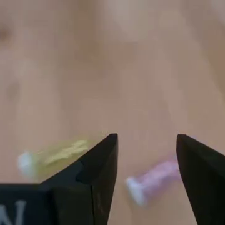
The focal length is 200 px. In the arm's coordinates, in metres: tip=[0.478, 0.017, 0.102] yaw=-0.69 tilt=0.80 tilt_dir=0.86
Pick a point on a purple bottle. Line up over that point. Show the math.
Purple bottle: at (154, 180)
Spot straight below the gripper: (136, 176)
Gap right in the picture ≈ 0.015 m
Gap up in the picture ≈ -0.006 m
Picture right, in the arm's axes = (cos(yaw), sin(yaw)) = (cos(-0.69), sin(-0.69)) = (0.771, -0.637)
Picture up, in the arm's axes = (-sin(yaw), cos(yaw)) = (0.637, 0.771)
Move = gap right × picture right + gap up × picture up = 0.015 × (0.771, -0.637) + (-0.006) × (0.637, 0.771) = (0.008, -0.014) m
New position = tip + move = (0.478, 0.017) + (0.008, -0.014) = (0.486, 0.003) m
Distance to move = √(0.008² + (-0.014)²) = 0.016 m
Lined up to begin with (within 0.02 m)? 0.016 < 0.02, so yes
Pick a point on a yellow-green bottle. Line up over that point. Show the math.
Yellow-green bottle: at (53, 155)
Spot straight below the gripper: (136, 176)
Gap right in the picture ≈ -0.086 m
Gap up in the picture ≈ 0.019 m
Picture right, in the arm's axes = (cos(yaw), sin(yaw)) = (cos(-0.69), sin(-0.69)) = (0.771, -0.637)
Picture up, in the arm's axes = (-sin(yaw), cos(yaw)) = (0.637, 0.771)
Move = gap right × picture right + gap up × picture up = -0.086 × (0.771, -0.637) + 0.019 × (0.637, 0.771) = (-0.054, 0.069) m
New position = tip + move = (0.478, 0.017) + (-0.054, 0.069) = (0.424, 0.086) m
Distance to move = √((-0.054)² + 0.069²) = 0.088 m
Lined up to begin with (within 0.02 m)? 0.088 ≥ 0.02, so no
